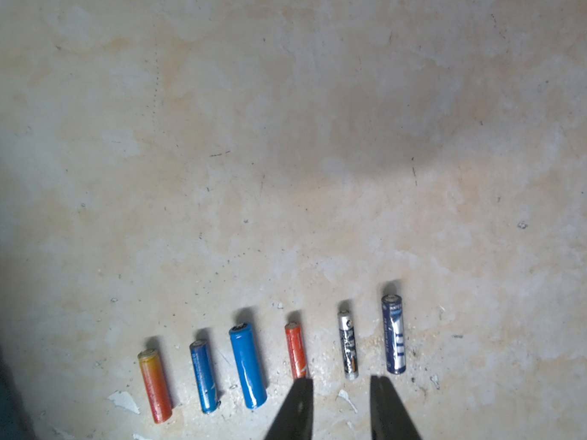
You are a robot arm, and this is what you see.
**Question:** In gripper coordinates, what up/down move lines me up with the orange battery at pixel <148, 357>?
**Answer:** Down by 55 millimetres.

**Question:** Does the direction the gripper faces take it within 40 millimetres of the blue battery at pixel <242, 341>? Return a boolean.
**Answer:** False

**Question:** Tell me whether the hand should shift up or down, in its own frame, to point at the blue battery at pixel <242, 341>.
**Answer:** Down.

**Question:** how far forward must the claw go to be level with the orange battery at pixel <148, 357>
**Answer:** ~61 millimetres.

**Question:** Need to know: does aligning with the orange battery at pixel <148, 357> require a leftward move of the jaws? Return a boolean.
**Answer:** True

